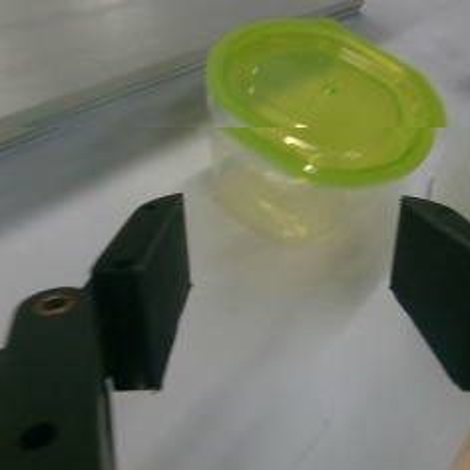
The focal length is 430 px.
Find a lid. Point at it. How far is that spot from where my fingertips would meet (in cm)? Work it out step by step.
Where the fingertips would meet: at (301, 246), depth ≈ 11.2 cm
Lid: at (337, 104), depth ≈ 18.7 cm
Ahead = object depth − fingertip depth = 18.7 − 11.2 = 7.5 cm
Right of the fingertips ≈ 2.2 cm
Down from the fingertips ≈ -6.0 cm
Straight-line distance = √(ahead² + right² + down²) = √(7.5² + 2.2² + (-6.0)²) = 9.9 cm
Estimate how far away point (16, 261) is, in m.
0.18
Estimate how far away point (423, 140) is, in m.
0.18
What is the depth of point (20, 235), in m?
0.18
